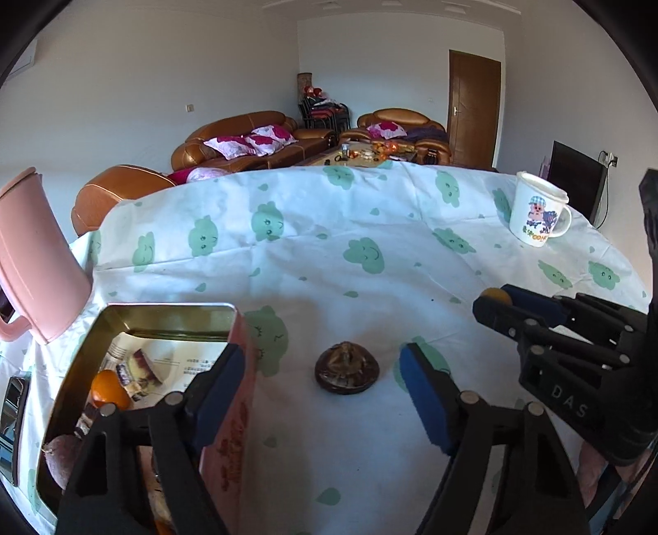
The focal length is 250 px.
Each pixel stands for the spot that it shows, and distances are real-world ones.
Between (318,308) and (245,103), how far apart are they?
3568 mm

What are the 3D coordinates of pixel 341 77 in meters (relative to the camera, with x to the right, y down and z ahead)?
(0.336, -3.469, 3.223)

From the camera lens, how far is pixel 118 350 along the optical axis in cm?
17.6

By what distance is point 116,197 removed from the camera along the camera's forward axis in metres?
0.813

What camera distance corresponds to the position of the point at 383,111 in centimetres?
317.2

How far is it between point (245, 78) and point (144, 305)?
369.5 centimetres

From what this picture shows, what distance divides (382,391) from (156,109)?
2849 mm

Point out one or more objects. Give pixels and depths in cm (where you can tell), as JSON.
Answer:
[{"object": "dark brown fruit", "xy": [346, 367], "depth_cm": 15.3}, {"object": "pink tin", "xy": [230, 411]}]

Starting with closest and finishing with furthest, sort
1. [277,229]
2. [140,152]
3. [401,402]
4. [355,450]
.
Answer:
[355,450] < [401,402] < [277,229] < [140,152]

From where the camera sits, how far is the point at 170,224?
30.5 centimetres

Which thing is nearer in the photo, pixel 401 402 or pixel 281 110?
pixel 401 402

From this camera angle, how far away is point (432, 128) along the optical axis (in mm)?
2855

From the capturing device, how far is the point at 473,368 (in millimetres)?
162

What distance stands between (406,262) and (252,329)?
0.577 ft

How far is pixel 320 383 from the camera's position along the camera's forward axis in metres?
0.158

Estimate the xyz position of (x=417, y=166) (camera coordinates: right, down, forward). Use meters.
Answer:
(0.154, -0.186, 0.357)

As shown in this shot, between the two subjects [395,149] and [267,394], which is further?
[395,149]

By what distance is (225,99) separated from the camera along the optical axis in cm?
234.9
